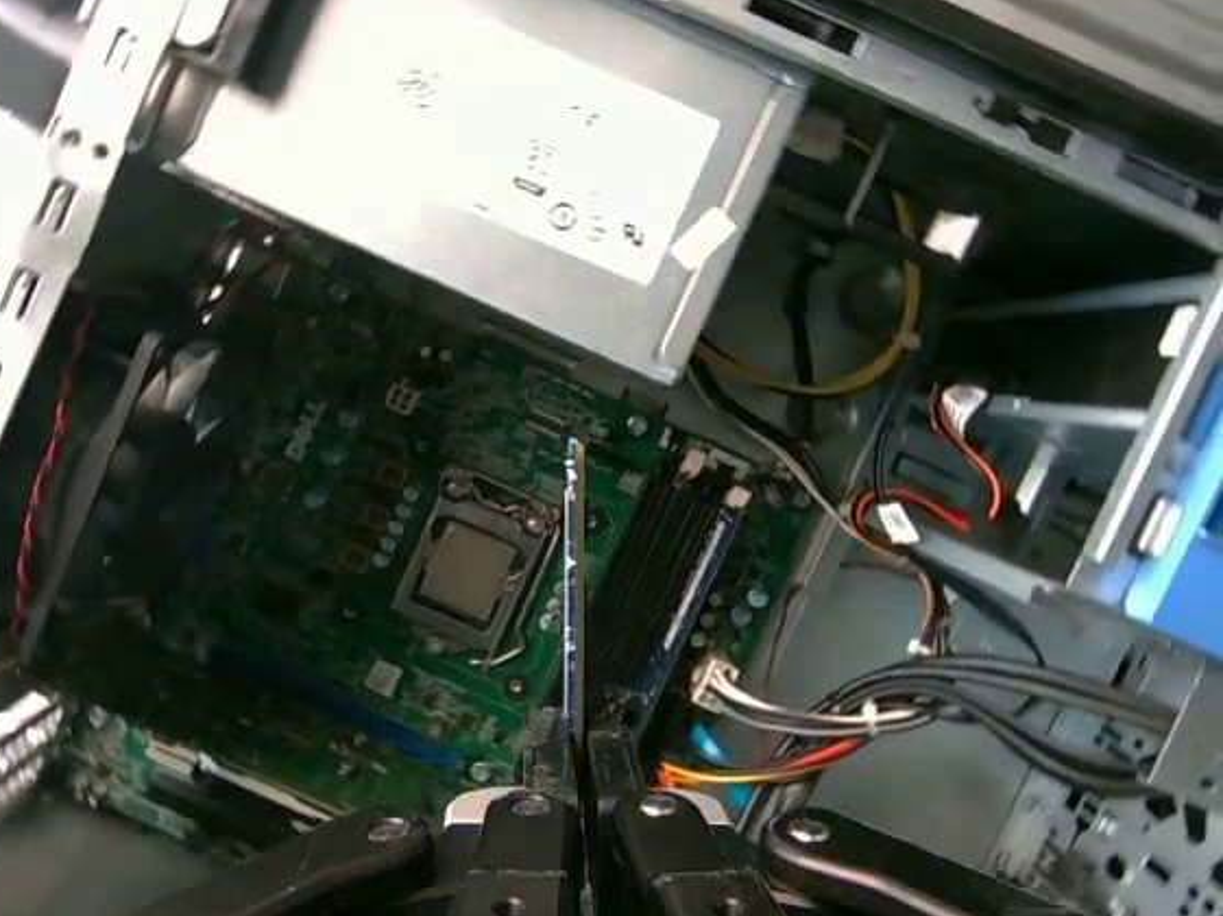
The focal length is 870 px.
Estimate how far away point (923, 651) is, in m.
0.311
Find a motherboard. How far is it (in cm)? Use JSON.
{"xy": [347, 648], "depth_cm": 35.7}
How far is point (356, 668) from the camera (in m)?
0.358
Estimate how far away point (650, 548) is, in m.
0.346
